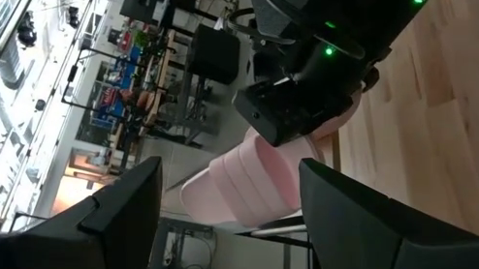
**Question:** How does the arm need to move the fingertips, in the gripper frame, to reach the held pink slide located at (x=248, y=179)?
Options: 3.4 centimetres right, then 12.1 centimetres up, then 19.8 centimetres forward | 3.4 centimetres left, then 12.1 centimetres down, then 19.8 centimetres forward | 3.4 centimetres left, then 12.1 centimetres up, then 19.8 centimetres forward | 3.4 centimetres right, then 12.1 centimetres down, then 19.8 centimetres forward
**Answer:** 3.4 centimetres right, then 12.1 centimetres down, then 19.8 centimetres forward

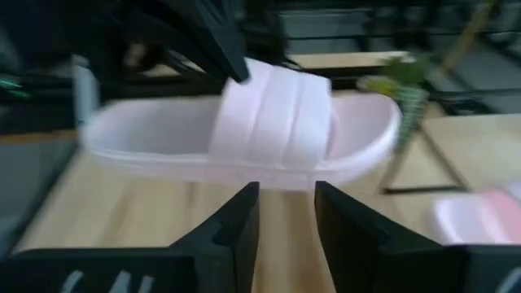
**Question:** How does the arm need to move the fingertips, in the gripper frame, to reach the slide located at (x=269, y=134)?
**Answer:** 0.9 centimetres left, then 0.5 centimetres up, then 6.1 centimetres forward

